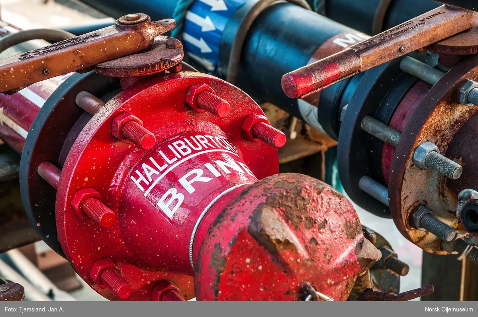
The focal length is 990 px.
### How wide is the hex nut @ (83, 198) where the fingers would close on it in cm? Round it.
3 centimetres

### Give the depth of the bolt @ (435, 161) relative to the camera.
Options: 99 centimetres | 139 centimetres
99 centimetres

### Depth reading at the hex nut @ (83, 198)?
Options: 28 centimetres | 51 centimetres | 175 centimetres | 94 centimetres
94 centimetres

